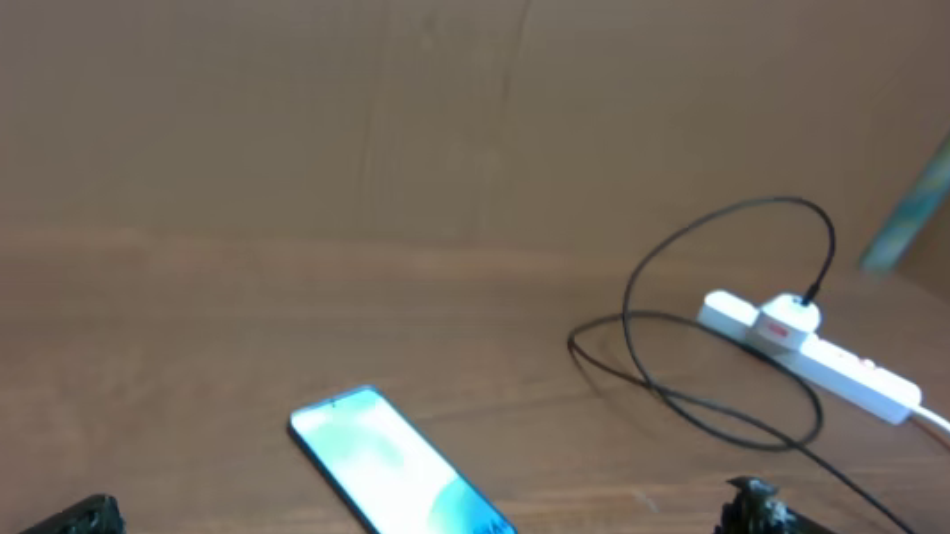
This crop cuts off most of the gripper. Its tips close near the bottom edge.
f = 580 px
[request] From fingertips to the phone, what's the distance?
Options: 12.7 cm | 6.1 cm | 2.9 cm | 26.4 cm
[reply] 26.4 cm
